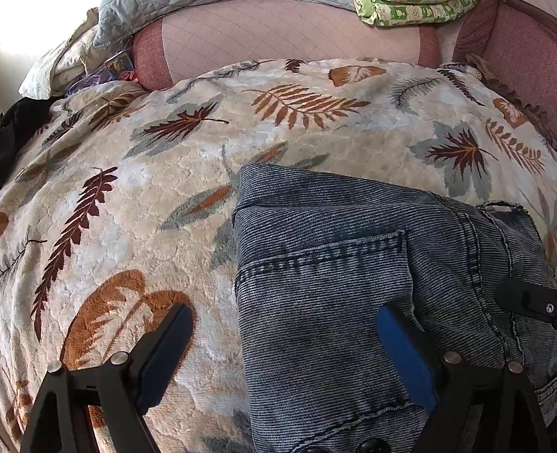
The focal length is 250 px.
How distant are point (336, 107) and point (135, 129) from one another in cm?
30.3

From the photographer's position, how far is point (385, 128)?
279 millimetres

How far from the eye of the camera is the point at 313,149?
0.26 m

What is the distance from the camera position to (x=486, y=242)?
0.359ft

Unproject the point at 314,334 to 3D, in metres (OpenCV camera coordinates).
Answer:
(0.015, 0.046, 0.100)

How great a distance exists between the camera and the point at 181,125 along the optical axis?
0.31m

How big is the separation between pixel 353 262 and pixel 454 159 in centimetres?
23.9

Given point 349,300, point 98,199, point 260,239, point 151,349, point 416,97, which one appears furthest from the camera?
point 416,97

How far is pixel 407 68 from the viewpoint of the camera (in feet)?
1.44

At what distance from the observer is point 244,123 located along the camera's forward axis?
0.30 meters

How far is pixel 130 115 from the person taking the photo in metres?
0.38

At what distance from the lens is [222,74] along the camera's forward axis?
44.2 cm

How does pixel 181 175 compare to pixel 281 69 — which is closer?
pixel 181 175

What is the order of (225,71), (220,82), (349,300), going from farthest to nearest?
(225,71) > (220,82) > (349,300)

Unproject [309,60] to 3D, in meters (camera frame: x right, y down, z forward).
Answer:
(0.069, -0.378, 0.483)

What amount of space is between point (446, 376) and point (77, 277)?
26.9 centimetres

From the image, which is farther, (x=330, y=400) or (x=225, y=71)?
(x=225, y=71)

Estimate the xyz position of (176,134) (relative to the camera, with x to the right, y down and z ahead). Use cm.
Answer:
(-13.5, -12.3, 30.1)

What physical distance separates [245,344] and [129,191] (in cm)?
21.7

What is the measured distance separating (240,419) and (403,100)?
43.8cm

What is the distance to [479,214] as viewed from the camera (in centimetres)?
13.0

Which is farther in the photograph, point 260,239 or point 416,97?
point 416,97

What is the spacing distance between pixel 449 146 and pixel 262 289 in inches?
11.68
